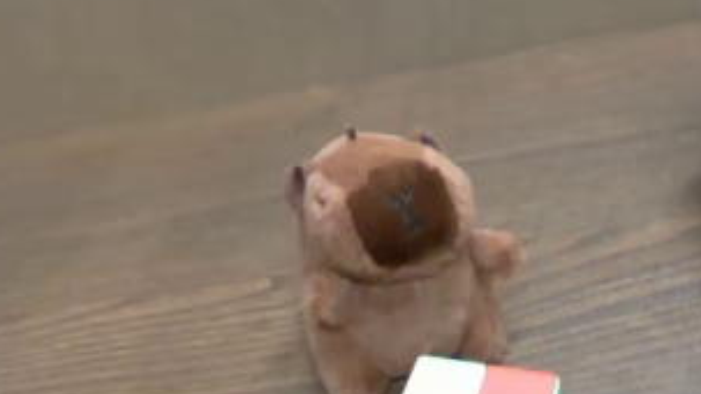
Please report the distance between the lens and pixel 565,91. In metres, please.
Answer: 0.526
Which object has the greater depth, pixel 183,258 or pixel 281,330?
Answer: pixel 183,258
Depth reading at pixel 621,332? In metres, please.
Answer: 0.328
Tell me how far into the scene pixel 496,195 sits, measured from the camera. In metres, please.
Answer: 0.435
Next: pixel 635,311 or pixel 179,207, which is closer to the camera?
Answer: pixel 635,311
